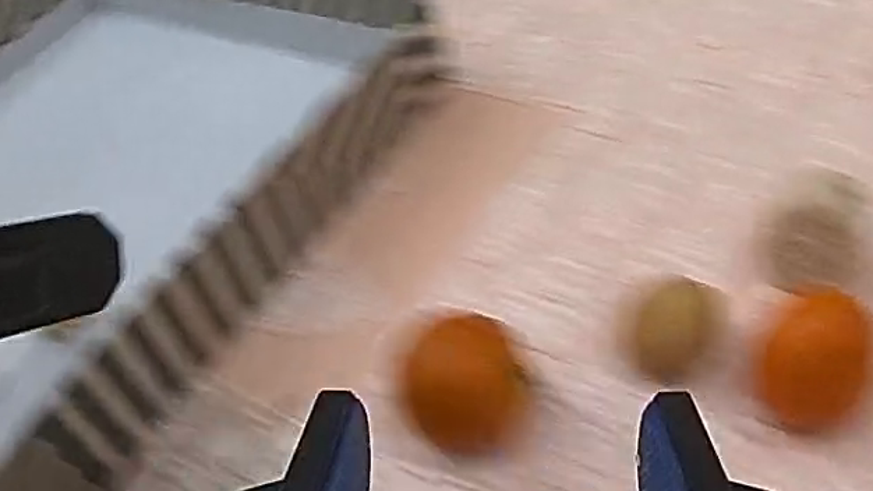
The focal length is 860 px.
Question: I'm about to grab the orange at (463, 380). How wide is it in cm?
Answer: about 3.1cm

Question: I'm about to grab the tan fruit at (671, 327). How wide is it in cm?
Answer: about 2.2cm

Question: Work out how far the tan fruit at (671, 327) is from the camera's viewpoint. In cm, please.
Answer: about 19.4cm

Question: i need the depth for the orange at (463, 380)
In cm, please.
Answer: about 18.4cm

